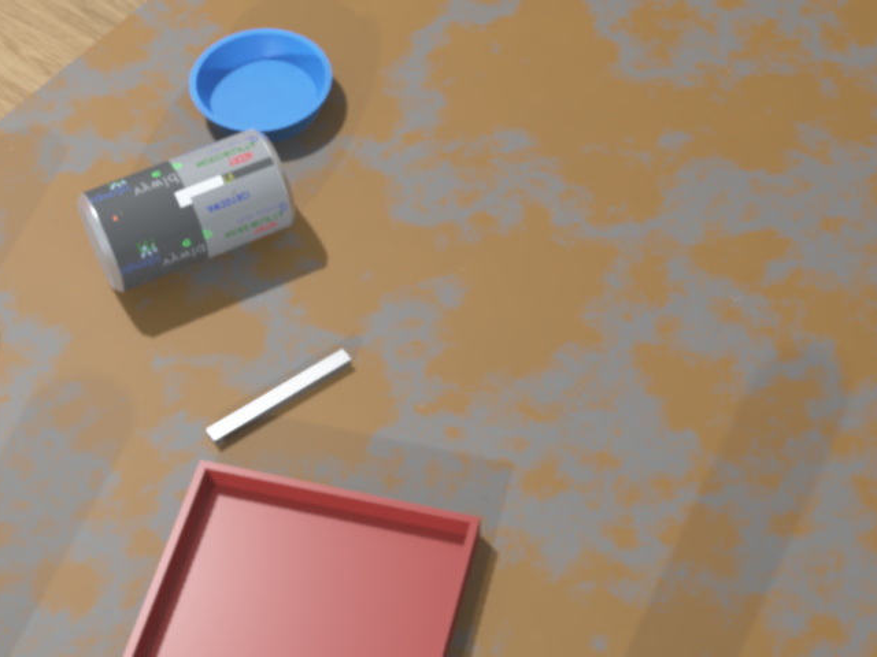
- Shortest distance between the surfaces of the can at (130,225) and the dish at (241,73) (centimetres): 2 cm
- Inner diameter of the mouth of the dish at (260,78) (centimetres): 9 cm
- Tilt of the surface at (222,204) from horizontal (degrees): 49 deg
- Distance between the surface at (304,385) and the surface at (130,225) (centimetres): 14 cm
